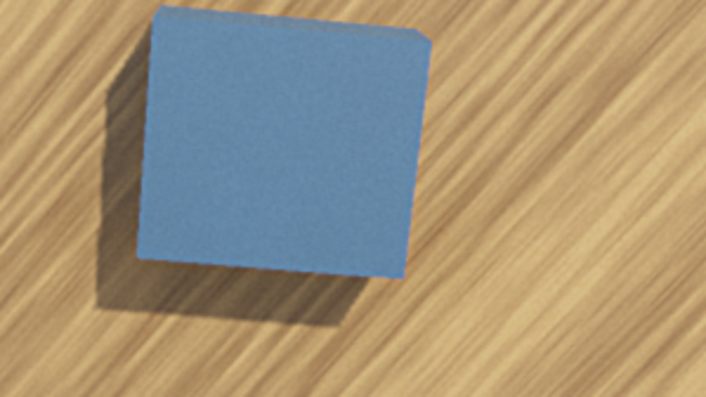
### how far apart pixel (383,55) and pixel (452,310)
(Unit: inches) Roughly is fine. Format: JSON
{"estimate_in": 2}

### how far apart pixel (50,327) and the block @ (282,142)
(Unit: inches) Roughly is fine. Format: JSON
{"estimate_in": 2}

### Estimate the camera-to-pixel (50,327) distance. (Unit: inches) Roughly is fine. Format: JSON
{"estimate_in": 9}

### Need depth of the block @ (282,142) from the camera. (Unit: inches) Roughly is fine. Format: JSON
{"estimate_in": 8}

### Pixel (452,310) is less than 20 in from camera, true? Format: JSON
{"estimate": true}

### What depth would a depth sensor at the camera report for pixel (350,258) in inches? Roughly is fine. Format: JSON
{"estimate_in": 8}

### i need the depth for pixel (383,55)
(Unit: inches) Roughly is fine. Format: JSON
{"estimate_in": 8}

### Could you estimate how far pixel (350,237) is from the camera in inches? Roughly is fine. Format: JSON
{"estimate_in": 8}

